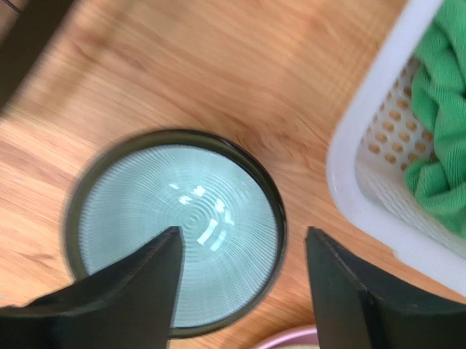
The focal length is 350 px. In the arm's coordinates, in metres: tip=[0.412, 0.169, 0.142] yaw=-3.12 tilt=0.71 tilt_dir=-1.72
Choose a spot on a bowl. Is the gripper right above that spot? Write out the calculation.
Bowl: at (146, 211)
Going straight down, the gripper lands at: (229, 203)
Error right in the image ≈ -0.050 m
Error up in the image ≈ -0.006 m
Image right, in the arm's axes = (cos(yaw), sin(yaw)) = (cos(-3.12), sin(-3.12)) = (-1.000, -0.022)
Image up, in the arm's axes = (-sin(yaw), cos(yaw)) = (0.022, -1.000)
Move = error right * image right + error up * image up = -0.050 * (-1.000, -0.022) + (-0.006) * (0.022, -1.000) = (0.050, 0.007) m
New position = tip + move = (0.412, 0.169) + (0.050, 0.007) = (0.462, 0.176) m
Length of the move = sqrt(0.050^2 + 0.007^2) = 0.050 m
Lined up (within 0.02 m)? 0.050 >= 0.02, so no
